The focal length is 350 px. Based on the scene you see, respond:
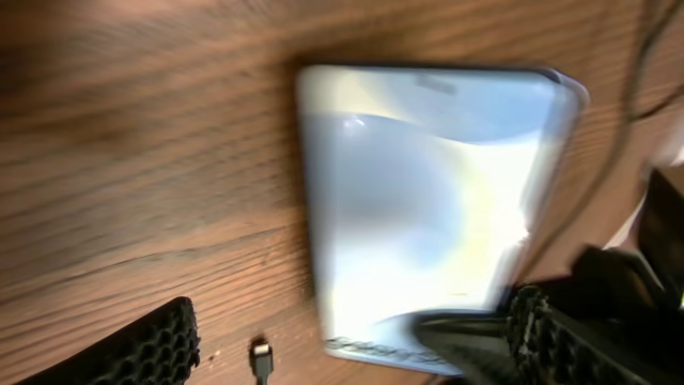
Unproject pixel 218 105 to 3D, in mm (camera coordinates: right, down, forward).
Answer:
(-42, -29, 116)

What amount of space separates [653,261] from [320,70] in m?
0.152

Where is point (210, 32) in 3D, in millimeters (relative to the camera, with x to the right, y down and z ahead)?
(-40, -48, 103)

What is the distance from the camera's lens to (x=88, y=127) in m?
0.099

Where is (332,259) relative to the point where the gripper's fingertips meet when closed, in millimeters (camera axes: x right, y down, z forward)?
(-4, -5, 57)

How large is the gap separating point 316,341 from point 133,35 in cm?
20.2

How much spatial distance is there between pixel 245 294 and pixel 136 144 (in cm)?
9.2

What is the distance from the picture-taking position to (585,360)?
6.6 cm

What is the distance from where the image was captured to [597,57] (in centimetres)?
23.8

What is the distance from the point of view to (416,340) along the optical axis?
17.6cm

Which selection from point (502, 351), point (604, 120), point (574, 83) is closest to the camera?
point (502, 351)

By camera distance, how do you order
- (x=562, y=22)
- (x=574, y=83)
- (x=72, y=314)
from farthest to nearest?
(x=574, y=83) → (x=562, y=22) → (x=72, y=314)

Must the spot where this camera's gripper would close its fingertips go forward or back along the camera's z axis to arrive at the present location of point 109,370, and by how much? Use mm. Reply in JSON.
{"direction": "back", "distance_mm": 34}

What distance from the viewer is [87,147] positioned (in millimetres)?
101

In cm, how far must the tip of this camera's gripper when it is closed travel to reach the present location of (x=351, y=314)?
8.3

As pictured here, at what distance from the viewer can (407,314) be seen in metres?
0.169

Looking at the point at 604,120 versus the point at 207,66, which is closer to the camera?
the point at 207,66

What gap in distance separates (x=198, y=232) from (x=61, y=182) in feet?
0.156

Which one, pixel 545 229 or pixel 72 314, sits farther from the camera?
pixel 545 229

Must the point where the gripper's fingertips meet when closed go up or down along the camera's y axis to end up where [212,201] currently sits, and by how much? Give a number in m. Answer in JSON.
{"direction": "up", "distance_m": 0.030}

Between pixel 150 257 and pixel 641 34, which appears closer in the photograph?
pixel 150 257

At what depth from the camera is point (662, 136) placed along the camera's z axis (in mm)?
426

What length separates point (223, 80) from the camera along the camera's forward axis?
0.113 metres

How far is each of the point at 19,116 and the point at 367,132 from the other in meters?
0.098

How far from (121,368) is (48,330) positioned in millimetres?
90

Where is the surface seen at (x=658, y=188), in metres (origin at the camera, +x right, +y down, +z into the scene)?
(0.118, -0.002, 0.128)

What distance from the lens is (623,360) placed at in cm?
6.0
